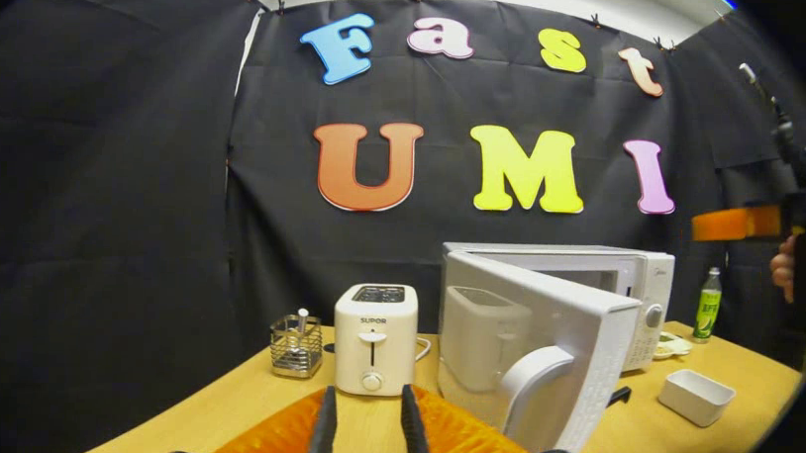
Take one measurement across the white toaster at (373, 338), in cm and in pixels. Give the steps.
True span ≈ 11.6 cm
Opposite edges: (335, 338), (415, 340)
Span in the image = √((415 - 335)² + (340 - 338)²) = 80 px
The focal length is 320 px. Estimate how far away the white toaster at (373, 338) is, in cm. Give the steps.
Depth = focal length · true span / span in the image = 320 · 11.6 / 80 = 46.4 cm
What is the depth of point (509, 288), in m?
0.232
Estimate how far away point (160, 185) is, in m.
0.650
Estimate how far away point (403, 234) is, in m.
0.879
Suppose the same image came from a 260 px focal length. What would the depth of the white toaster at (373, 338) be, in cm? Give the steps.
Depth = focal length · true span / span in the image = 260 · 11.6 / 80 = 37.7 cm
